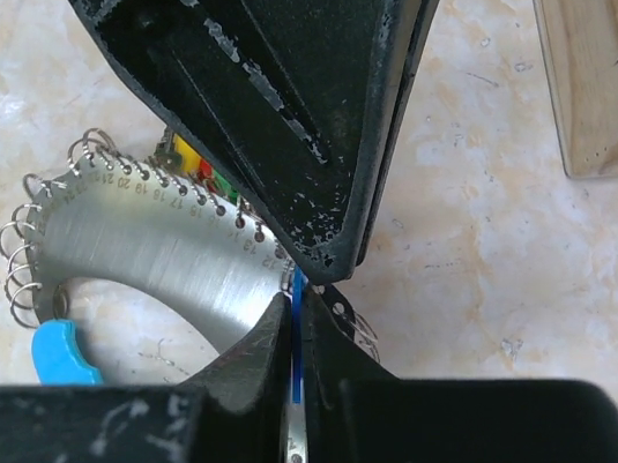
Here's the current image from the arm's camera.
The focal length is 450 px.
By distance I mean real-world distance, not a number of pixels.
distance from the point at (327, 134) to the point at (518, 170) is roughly 18.6 centimeters
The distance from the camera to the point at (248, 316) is 17.6 centimeters.
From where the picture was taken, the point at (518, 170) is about 24.5 centimeters away.
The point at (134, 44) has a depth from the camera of 9.3 centimeters.
